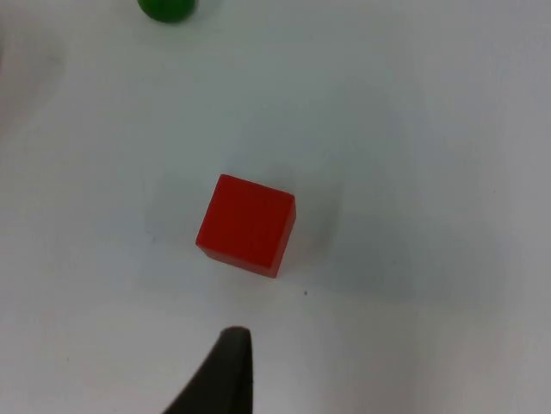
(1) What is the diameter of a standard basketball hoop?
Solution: A standard basketball hoop is 18 inches, or about 46 cm, in diameter.
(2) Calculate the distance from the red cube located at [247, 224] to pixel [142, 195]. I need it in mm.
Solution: 103 mm.
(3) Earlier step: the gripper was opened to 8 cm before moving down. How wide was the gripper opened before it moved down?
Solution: The gripper was opened to 8 cm.
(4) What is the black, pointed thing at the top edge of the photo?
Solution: The black, pointed thing is at the bottom edge, not the top, and it looks like part of the gripper.
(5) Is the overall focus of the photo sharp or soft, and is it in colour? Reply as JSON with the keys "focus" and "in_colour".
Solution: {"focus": "soft", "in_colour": true}
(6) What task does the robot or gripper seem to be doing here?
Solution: Probably approaching a block to pick it up
